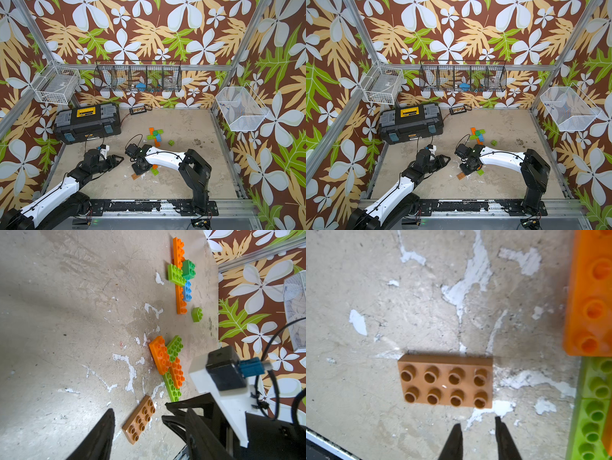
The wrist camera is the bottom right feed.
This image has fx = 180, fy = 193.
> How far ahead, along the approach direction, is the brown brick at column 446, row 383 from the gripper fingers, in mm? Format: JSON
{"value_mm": 31}
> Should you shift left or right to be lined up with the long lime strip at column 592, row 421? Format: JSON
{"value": "right"}
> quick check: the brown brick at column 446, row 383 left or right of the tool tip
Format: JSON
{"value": "left"}
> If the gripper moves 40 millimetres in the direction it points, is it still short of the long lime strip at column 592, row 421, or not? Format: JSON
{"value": false}
